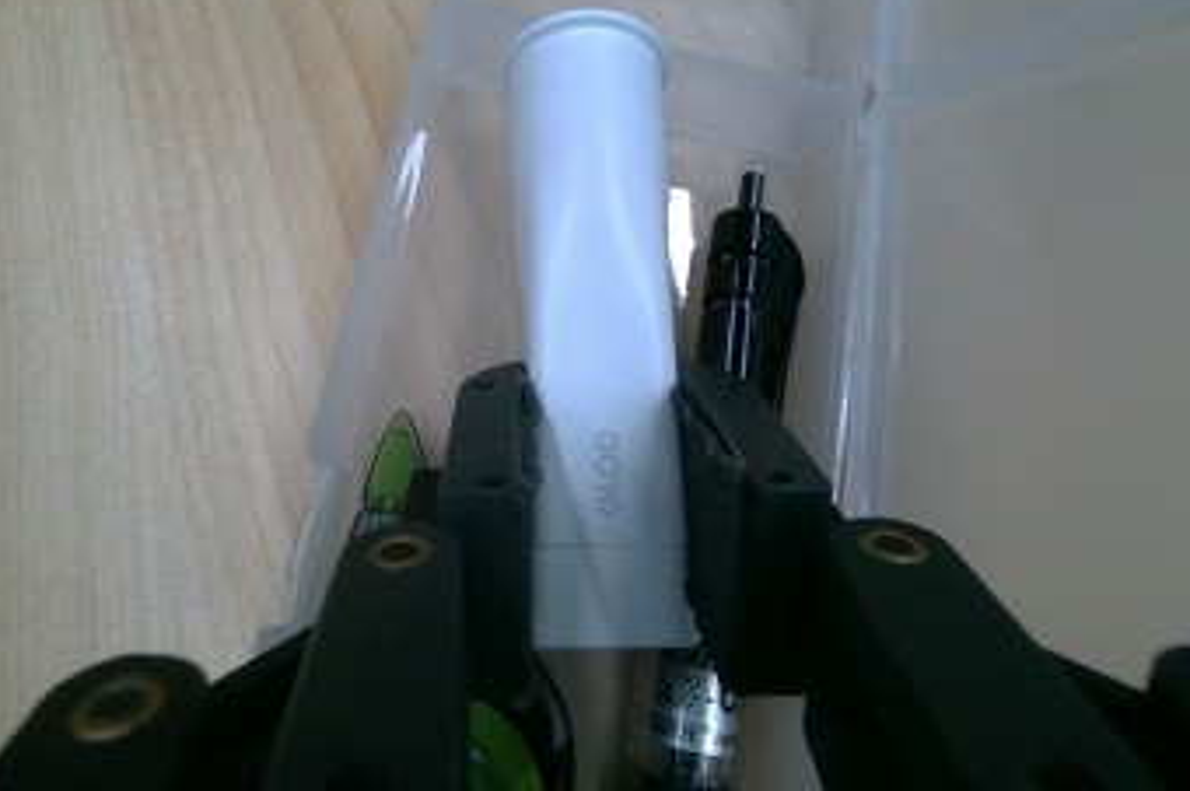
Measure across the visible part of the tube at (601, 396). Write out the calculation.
Physical size ≈ 7.4 cm
Edge pixels: (583, 11), (613, 644)
Size in the image = sqrt((613 - 583)^2 + (644 - 11)^2) = 634 px
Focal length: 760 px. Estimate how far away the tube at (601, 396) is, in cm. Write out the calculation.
Distance from the camera = focal length * physical size / size in the image = 760 * 7.4 / 634 = 8.9 cm
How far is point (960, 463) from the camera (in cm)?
12.7
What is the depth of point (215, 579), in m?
0.112
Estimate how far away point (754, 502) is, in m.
0.068
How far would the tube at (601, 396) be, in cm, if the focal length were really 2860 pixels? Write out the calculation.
Distance from the camera = focal length * physical size / size in the image = 2860 * 7.4 / 634 = 33.4 cm
